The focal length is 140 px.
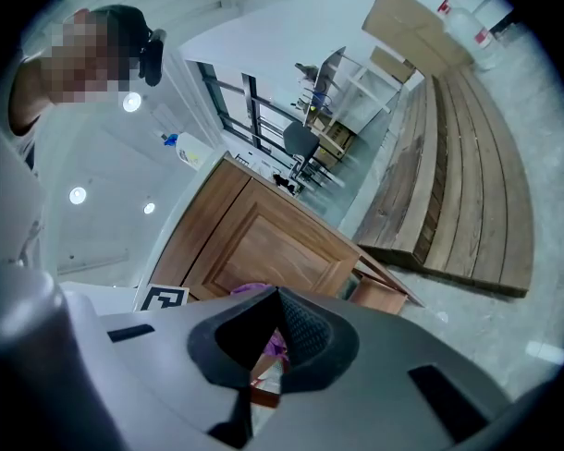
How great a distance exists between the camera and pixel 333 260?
0.905 ft

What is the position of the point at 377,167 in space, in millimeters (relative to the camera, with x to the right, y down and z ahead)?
(576, -343, 705)

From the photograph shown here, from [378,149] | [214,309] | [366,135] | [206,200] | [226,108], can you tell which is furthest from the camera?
[226,108]

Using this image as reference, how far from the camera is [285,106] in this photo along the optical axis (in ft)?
8.429

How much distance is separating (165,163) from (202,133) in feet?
6.359

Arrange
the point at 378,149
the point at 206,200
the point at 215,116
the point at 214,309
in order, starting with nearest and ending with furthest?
the point at 214,309, the point at 206,200, the point at 378,149, the point at 215,116

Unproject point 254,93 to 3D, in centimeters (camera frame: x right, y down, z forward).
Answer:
(-67.7, -329.8, 265.1)

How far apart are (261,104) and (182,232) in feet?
13.416

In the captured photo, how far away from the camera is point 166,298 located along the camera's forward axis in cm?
14.6

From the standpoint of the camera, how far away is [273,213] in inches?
10.40

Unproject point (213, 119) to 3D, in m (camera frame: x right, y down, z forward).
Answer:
(-2.587, -3.966, 4.131)

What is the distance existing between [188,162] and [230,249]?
26.5cm

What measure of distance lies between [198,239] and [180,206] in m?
0.078

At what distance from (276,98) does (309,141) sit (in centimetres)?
207.0

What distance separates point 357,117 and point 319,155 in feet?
2.635

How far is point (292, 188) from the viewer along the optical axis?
5.236 metres

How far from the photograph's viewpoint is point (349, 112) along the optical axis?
151.5cm

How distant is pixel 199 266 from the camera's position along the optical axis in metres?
0.252

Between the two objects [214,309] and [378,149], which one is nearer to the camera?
[214,309]

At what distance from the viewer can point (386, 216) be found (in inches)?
20.30

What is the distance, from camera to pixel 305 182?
240.2 cm

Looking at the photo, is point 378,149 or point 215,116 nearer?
point 378,149

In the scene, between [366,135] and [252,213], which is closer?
[252,213]
